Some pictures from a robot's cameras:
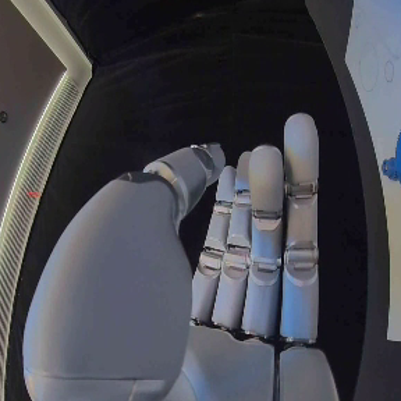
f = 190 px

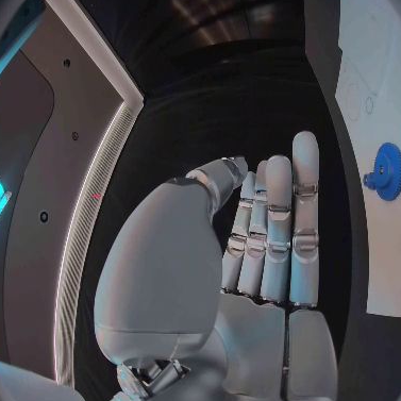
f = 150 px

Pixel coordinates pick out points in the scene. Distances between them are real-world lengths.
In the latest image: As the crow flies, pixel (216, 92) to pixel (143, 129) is 28.9 inches.
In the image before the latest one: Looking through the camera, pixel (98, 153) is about 36.7 inches away.
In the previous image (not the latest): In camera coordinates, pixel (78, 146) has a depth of 40.9 inches.
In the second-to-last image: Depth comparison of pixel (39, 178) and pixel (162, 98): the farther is pixel (39, 178).
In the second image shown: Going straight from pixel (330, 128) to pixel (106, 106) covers 79.4 inches.
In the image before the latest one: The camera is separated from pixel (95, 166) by 35.8 inches.
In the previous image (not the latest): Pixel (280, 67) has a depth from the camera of 27.4 inches.
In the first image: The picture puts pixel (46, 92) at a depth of 46.4 inches.
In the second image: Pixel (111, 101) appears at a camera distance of 56.0 inches.
